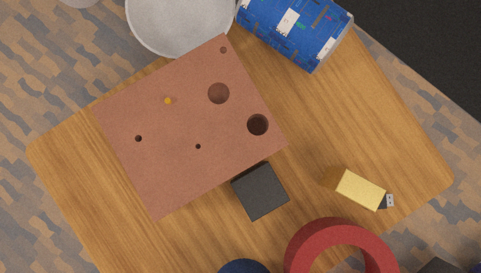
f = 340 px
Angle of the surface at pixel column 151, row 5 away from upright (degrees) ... 56
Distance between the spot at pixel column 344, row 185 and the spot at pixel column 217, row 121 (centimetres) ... 13.7
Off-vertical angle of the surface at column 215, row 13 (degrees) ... 59
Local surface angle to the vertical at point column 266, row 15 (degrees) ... 50
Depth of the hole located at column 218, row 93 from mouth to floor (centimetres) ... 1.4
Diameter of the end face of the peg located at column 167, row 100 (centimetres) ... 0.6
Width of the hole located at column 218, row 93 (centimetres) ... 2.1
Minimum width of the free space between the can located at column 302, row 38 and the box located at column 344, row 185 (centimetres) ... 10.4
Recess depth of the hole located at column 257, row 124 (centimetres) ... 3.3
